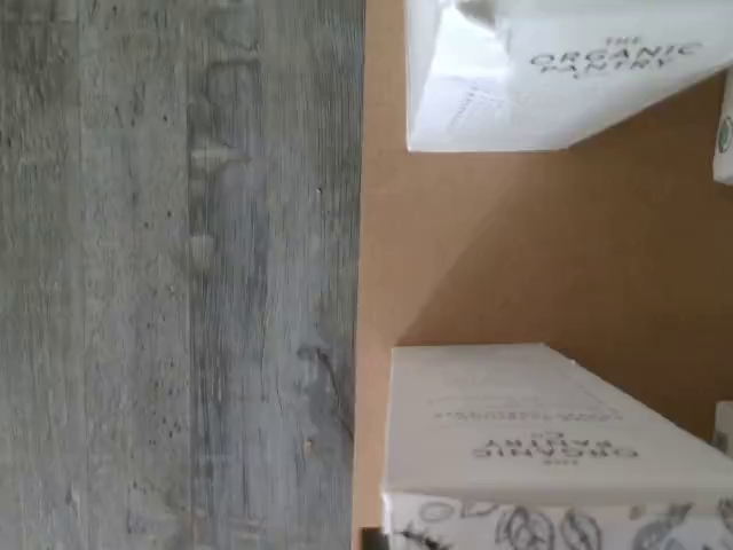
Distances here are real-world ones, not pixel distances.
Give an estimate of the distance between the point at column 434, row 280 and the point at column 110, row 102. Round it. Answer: About 0.20 m
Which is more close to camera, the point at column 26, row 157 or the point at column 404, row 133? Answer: The point at column 404, row 133
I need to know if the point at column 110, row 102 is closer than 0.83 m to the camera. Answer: Yes
